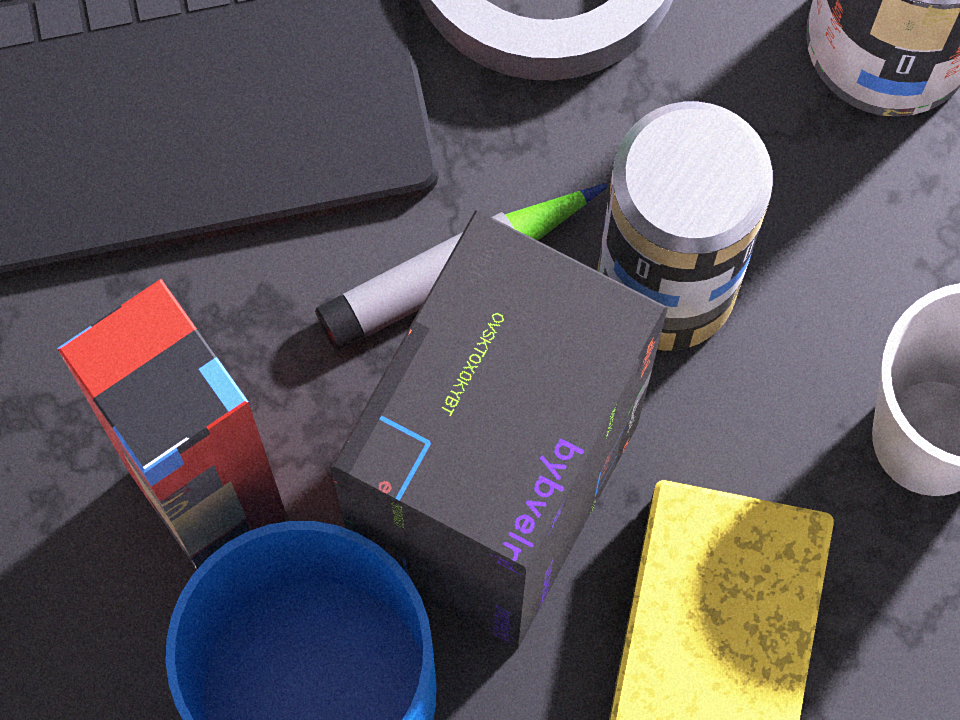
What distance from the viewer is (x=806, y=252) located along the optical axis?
1.03 metres

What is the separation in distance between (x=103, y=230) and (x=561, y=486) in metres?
0.26

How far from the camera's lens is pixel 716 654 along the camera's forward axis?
96.5 cm

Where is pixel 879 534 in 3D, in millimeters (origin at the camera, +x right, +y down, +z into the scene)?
(147, 64, 1007)

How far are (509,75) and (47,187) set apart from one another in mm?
181

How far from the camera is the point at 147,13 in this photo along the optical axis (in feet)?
3.42

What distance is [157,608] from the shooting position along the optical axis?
1.00 metres

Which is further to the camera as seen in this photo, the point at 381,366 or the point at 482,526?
the point at 381,366

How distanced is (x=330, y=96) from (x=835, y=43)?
0.19 meters

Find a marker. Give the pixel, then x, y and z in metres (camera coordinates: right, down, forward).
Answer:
(421,272), at (-0.022, -0.032, 1.013)

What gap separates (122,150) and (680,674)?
0.945ft

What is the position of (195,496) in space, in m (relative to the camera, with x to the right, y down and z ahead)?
(-0.093, 0.045, 0.893)

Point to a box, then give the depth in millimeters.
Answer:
(176,422), 831 millimeters

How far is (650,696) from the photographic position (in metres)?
0.96

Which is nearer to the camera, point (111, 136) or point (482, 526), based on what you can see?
point (482, 526)

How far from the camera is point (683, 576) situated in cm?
97.2

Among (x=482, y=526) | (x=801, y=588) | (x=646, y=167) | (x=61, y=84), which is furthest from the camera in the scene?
(x=61, y=84)

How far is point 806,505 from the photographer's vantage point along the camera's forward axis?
101.0 cm

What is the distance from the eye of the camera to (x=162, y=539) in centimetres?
100.6
